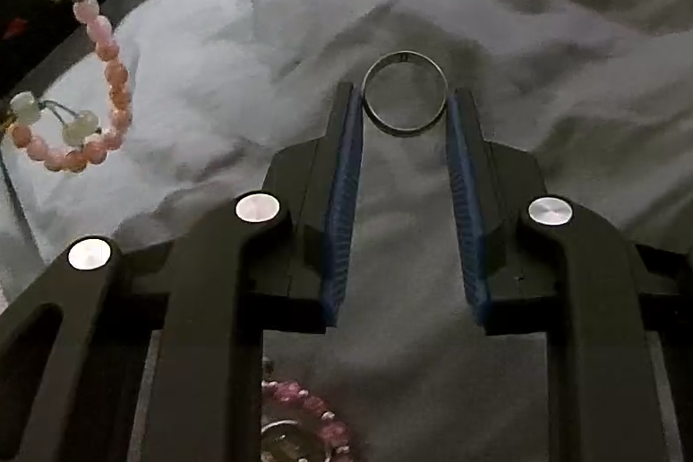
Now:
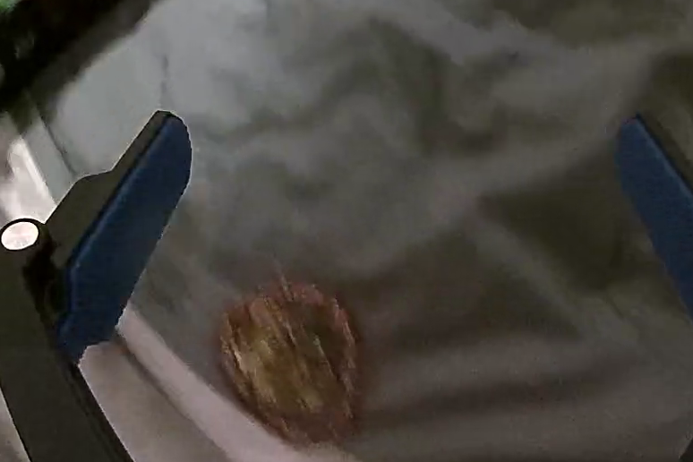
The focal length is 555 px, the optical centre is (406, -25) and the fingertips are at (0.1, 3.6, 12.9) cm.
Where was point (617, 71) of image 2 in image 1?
out of view
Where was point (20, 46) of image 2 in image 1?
out of view
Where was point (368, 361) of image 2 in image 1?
out of view
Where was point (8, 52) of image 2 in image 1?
out of view
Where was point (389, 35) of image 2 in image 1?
[406, 29]
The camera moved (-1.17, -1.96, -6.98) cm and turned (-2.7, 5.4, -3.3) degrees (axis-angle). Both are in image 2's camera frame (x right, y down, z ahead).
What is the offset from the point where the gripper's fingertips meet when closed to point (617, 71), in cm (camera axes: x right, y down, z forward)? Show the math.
Same point in image 1: out of view, so can't triangulate
Estimated depth ≈ 22.3 cm
Right of the camera ≈ 9.0 cm
Down from the camera ≈ 4.1 cm
Offset = (right, down, depth) - fingertips = (9.0, 4.1, 22.3) - (0.1, 3.6, 12.9) = (8.9, 0.5, 9.4) cm
Would closing now pinch that exact spot? no
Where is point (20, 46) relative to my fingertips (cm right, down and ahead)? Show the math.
Same point in image 1: out of view, so can't triangulate
Estimated depth ≈ 26.1 cm
Right of the camera ≈ -22.3 cm
Down from the camera ≈ 4.1 cm
Offset = (right, down, depth) - fingertips = (-22.3, 4.1, 26.1) - (0.1, 3.6, 12.9) = (-22.4, 0.5, 13.2) cm
Would closing now pinch that exact spot? no
